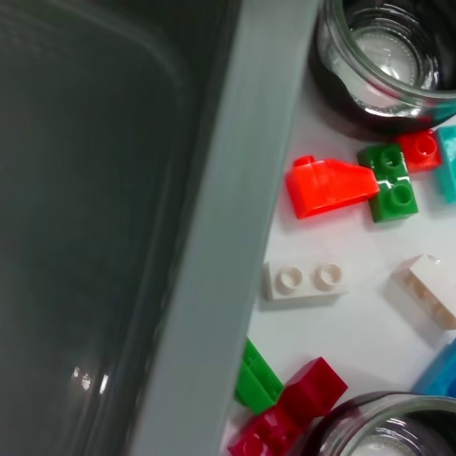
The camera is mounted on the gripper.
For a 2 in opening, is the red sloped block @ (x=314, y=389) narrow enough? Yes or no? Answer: Yes
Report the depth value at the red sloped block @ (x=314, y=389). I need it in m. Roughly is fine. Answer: Around 0.22 m
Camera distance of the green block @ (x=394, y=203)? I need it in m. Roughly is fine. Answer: Around 0.24 m
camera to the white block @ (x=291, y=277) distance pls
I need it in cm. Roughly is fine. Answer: Around 23 cm
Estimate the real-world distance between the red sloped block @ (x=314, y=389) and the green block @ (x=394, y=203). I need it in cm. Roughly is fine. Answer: Around 8 cm
